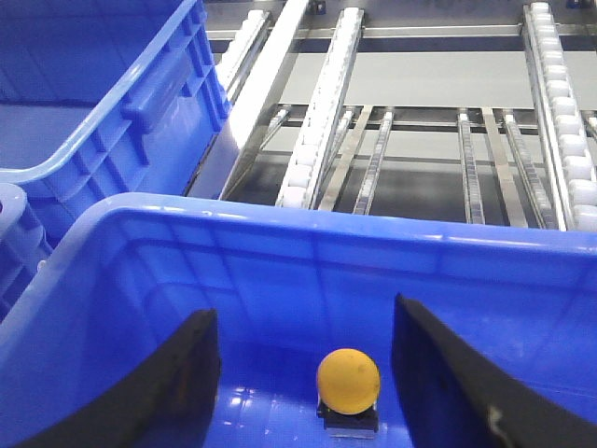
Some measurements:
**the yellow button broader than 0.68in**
Yes.

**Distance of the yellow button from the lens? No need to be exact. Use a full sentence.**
The estimated depth of the yellow button from the camera is 11in.

